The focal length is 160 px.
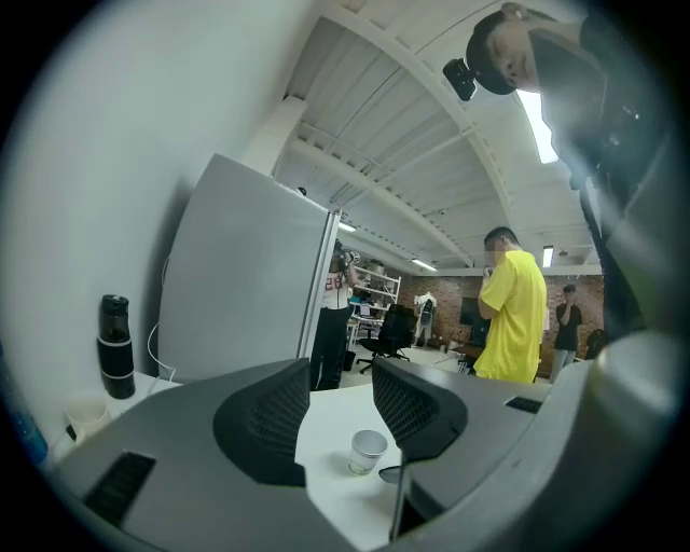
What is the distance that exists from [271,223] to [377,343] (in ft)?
8.59

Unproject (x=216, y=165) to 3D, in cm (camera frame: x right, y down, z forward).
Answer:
(-40.6, -36.2, 37.9)

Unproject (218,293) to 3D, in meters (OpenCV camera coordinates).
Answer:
(-0.390, 0.049, 0.435)

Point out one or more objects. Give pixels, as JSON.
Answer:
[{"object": "cups", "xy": [369, 452]}]

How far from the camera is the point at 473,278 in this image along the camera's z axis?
395.6 cm

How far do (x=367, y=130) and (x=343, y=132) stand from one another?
27.8 centimetres

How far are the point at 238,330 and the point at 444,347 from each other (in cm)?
533.3

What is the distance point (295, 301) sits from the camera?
612mm

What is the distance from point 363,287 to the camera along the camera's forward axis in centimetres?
405.3

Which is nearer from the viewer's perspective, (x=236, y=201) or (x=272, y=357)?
(x=236, y=201)

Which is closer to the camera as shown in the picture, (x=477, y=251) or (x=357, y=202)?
(x=357, y=202)

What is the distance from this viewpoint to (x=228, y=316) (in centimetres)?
45.8

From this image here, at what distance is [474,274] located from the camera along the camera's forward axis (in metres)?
3.94

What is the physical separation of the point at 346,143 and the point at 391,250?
3.27m

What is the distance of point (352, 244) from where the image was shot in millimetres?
4284

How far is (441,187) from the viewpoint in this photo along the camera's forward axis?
1981 mm

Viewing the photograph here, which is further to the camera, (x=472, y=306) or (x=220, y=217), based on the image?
(x=472, y=306)

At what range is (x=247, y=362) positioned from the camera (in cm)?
49.7
